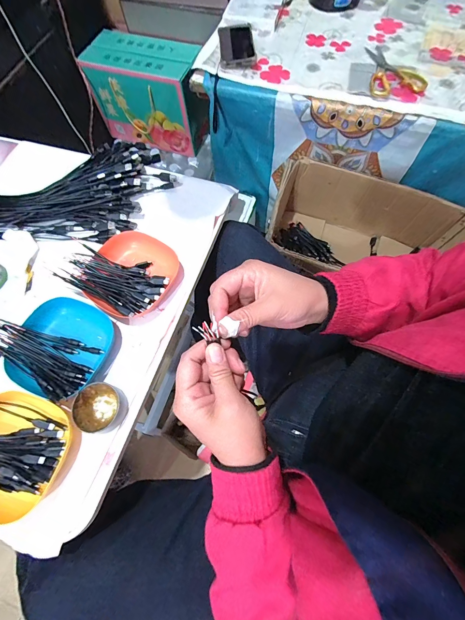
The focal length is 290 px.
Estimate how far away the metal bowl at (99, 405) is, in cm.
39.9
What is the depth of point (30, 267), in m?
0.50
